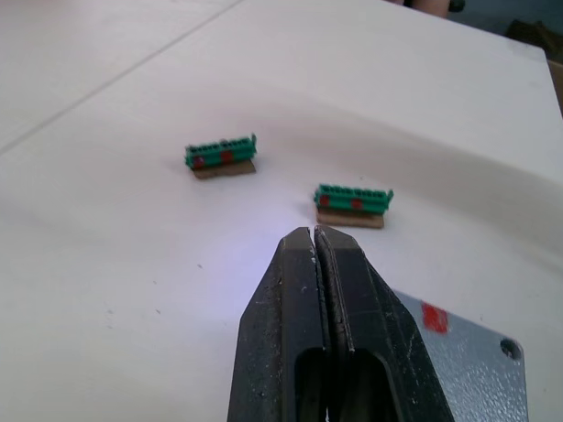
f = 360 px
From the viewpoint of this photo, pixel 121,318 is 6.7 in away.
The estimated distance from pixel 145,169 to pixel 121,318 is 4.1 in.
Comparing pixel 189,275 with the lid at pixel 470,367, the object at greater depth is pixel 189,275.
The distance from the camera to pixel 325,317 is 2.6 in.
The vector from the lid at pixel 470,367 to pixel 109,322 has a length of 6.0 in.
The camera is separated from pixel 145,169 by 9.3 in.
Measured point to point, pixel 91,83 and pixel 520,416 are 13.5 in apart.
